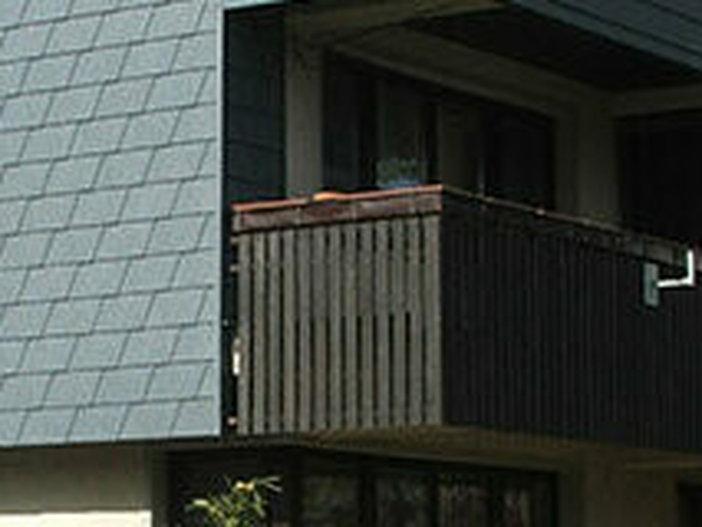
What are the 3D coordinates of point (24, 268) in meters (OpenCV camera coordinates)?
(-2.23, 0.03, 19.35)

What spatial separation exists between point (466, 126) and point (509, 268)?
3430mm

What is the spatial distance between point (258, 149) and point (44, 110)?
1.66 metres

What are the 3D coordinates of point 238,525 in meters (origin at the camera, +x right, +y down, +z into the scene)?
(-0.65, 1.53, 16.60)

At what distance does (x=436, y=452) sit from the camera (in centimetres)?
2012

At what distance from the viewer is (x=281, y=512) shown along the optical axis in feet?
61.7

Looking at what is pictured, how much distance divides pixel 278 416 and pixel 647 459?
14.3ft

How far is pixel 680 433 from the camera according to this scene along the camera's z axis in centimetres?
1997

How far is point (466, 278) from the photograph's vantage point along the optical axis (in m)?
17.8

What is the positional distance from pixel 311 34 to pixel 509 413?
315 cm

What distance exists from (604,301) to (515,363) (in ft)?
4.15

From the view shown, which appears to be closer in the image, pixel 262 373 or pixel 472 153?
pixel 262 373

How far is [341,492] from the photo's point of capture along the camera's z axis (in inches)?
764

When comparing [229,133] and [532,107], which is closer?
[229,133]

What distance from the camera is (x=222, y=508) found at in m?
16.7

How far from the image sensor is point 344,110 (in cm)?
2007

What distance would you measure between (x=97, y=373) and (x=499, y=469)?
11.8ft

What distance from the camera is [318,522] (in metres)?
19.1

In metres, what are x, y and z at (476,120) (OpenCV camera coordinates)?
(0.95, -1.09, 21.59)

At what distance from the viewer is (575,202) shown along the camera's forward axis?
74.2 feet
